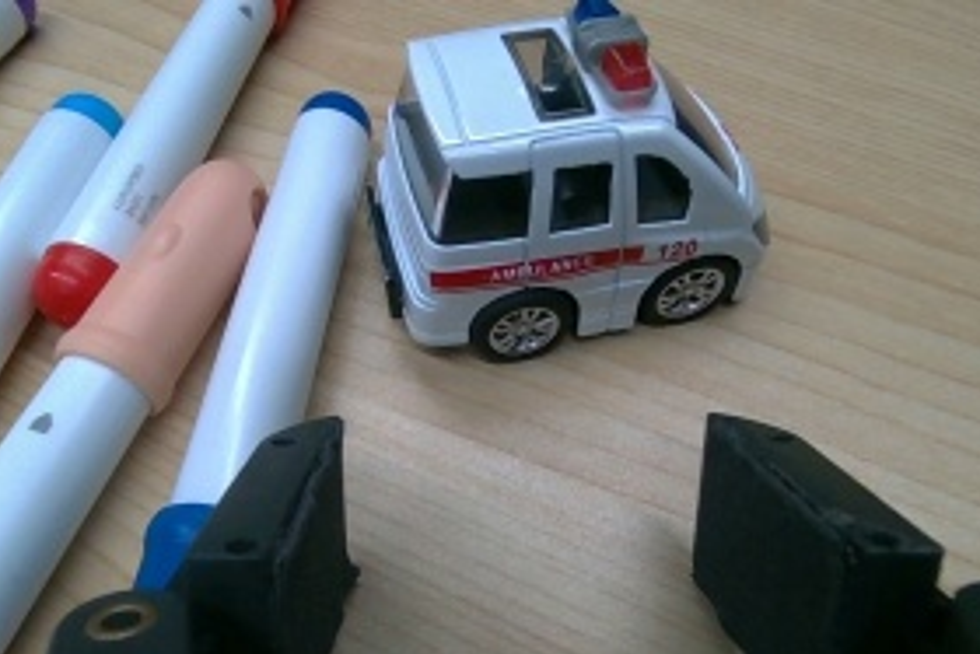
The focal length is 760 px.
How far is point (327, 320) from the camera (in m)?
0.12
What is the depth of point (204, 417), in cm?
10.8
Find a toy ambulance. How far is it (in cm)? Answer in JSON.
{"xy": [568, 218], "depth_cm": 10.9}
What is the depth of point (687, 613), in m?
0.10
